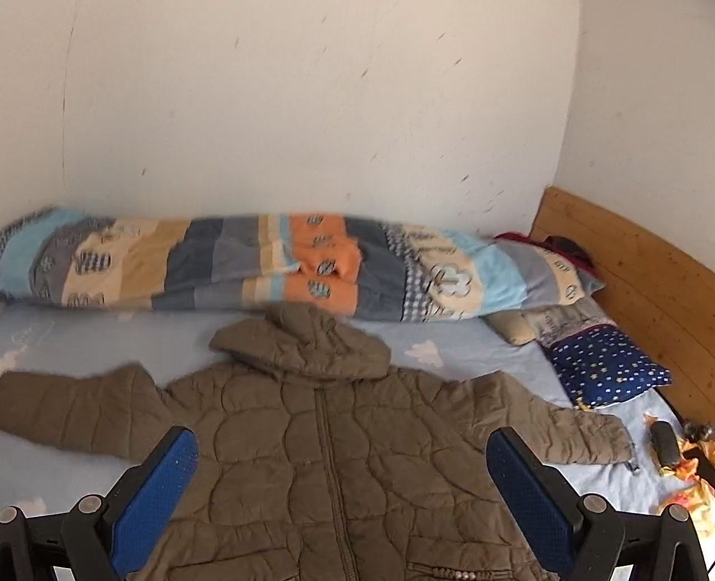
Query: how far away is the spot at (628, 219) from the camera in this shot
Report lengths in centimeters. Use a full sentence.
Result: Looking through the camera, the spot at (628, 219) is about 90.1 centimeters away.
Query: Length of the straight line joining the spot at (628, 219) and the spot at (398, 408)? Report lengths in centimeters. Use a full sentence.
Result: The distance separating the spot at (628, 219) and the spot at (398, 408) is roughly 103.4 centimeters.
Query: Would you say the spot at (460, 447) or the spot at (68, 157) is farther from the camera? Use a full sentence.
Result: Given the spot at (460, 447) and the spot at (68, 157), the farther one from the lens is the spot at (68, 157).
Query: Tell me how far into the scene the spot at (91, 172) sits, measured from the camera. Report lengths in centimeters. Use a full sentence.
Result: In camera coordinates, the spot at (91, 172) has a depth of 99.2 centimeters.
